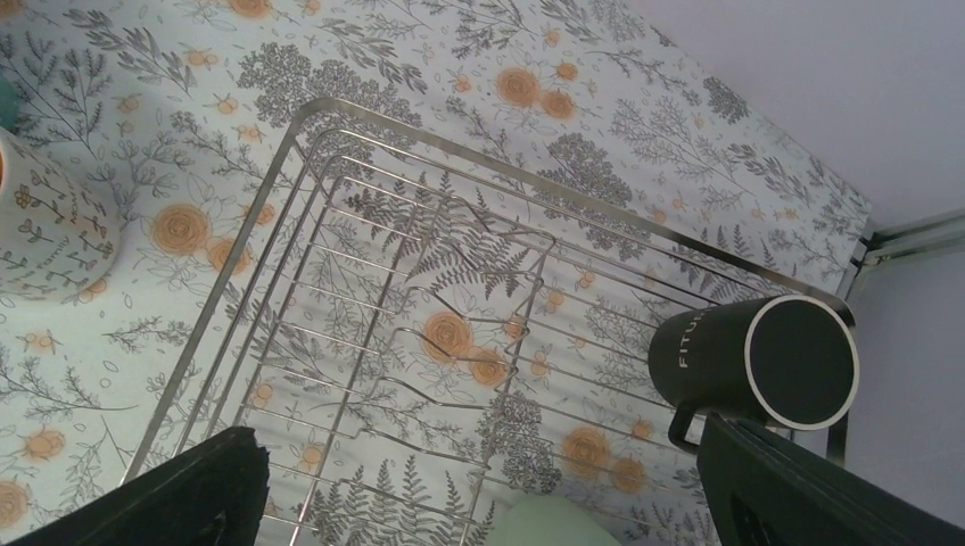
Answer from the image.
Q: If someone blew on the orange-inside mug near <50, 228> from the side facing away from the middle of the photo, which way would it drift in the image, left or right?
A: right
Q: If a sheet slid horizontally across the camera's lens and covered the orange-inside mug near <50, 228> before the black mug near <751, 362>, which side did it come in from, left or right?
A: left
Q: If the photo were rotated 90 degrees clockwise, which would be further right: the black mug near <751, 362> or the orange-inside mug near <50, 228>?
A: the orange-inside mug
Q: Say someone nudges the black mug near <751, 362> straight toward the middle of the picture. Would it slide right or left?
A: left
